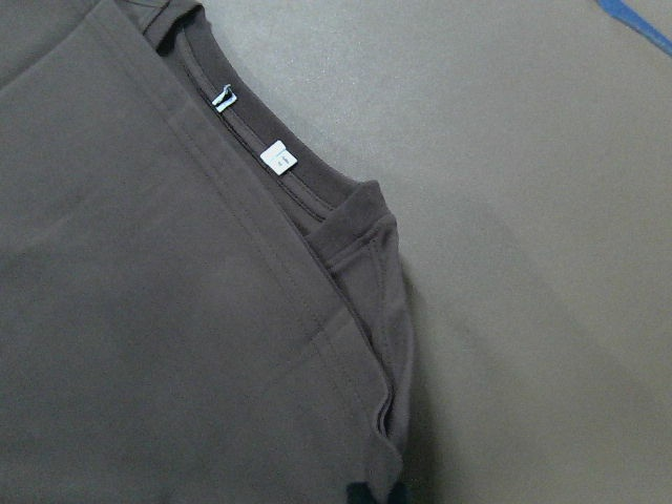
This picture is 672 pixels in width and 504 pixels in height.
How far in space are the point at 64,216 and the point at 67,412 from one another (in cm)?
10.5

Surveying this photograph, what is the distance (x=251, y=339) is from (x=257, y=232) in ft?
0.174

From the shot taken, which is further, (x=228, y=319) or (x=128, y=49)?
(x=128, y=49)

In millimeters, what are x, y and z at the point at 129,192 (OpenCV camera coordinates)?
(-113, -32, 265)

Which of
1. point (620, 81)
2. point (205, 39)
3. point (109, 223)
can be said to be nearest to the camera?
point (620, 81)

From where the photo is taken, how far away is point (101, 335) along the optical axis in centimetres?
24.7

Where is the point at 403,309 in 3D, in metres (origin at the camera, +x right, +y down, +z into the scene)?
(0.029, 0.026, 0.215)

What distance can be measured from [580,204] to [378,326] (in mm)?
109

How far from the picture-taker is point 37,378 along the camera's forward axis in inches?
9.63

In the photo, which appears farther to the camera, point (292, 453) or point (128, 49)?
point (128, 49)

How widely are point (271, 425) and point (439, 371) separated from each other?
79 millimetres

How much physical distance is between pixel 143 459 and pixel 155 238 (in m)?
0.108

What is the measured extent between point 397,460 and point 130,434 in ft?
0.432

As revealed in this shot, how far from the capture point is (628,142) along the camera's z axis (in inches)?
8.92

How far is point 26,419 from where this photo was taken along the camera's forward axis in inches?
9.38

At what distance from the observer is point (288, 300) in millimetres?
232

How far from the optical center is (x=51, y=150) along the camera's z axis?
281 mm

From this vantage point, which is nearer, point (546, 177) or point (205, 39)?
point (546, 177)

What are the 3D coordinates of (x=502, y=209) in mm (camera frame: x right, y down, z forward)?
(78, -19, 229)

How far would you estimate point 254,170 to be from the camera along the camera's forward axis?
0.254 m

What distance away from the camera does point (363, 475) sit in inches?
7.96

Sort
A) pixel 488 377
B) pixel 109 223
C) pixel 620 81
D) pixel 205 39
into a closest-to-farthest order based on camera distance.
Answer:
pixel 488 377 < pixel 620 81 < pixel 109 223 < pixel 205 39

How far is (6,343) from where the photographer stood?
0.252 meters
